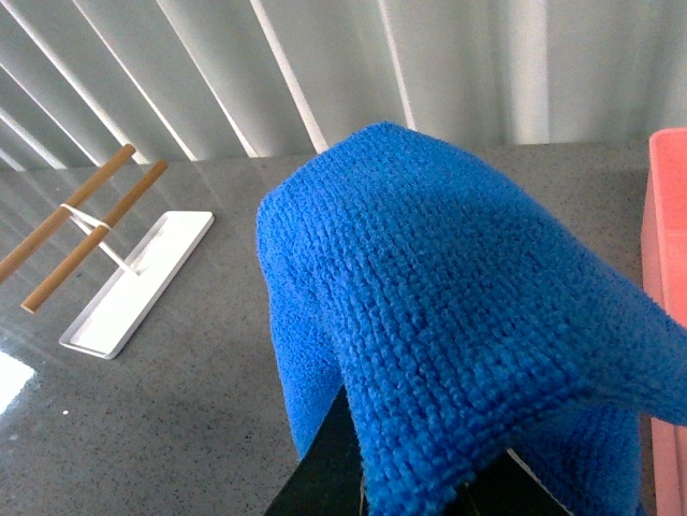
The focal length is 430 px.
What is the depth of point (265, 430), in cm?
38.7
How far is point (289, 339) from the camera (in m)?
0.11
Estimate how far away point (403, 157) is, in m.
0.10
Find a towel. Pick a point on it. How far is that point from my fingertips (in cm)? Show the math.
Where the fingertips would meet: pixel (377, 359), depth ≈ 10.0 cm
Towel: pixel (450, 289), depth ≈ 6.7 cm
Forward = object depth - fingertip depth = 6.7 - 10.0 = -3.3 cm
Right of the fingertips ≈ 0.9 cm
Down from the fingertips ≈ -1.8 cm
Total distance = sqrt(forward^2 + right^2 + down^2) = sqrt((-3.3)^2 + 0.9^2 + (-1.8)^2) = 3.9 cm
